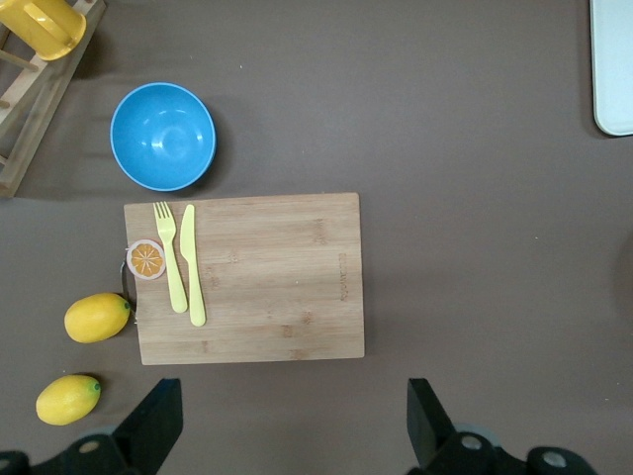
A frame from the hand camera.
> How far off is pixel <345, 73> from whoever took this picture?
Seen from the camera, pixel <345, 73> lies at a depth of 52.2 cm.
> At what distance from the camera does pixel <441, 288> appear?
Pixel <441, 288> sits 55.5 cm from the camera.
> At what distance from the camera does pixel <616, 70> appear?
Seen from the camera, pixel <616, 70> lies at a depth of 51.2 cm.
